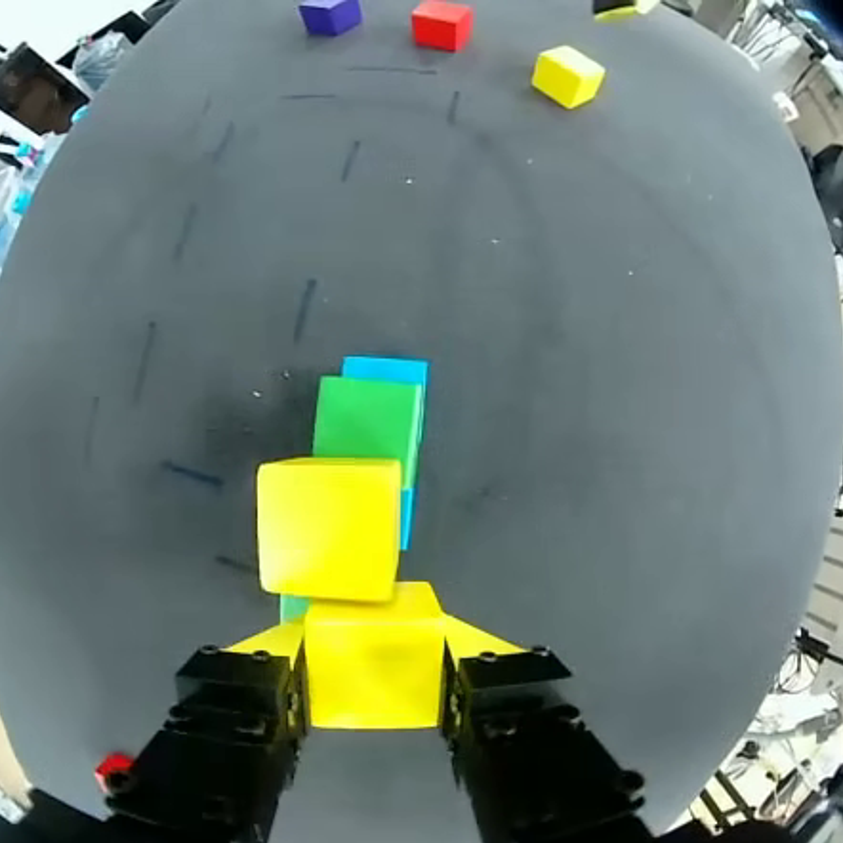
The true width of the seated yellow cube located at (x=327, y=529) is 0.03 meters.
The camera is separated from the held yellow cube located at (x=372, y=672) by 0.08 meters.
Looking at the seated yellow cube located at (x=327, y=529) and the green cube located at (x=372, y=422), what sits nearer the lens is the seated yellow cube.
The distance from the green cube located at (x=372, y=422) to the held yellow cube located at (x=372, y=672) is 0.07 meters.
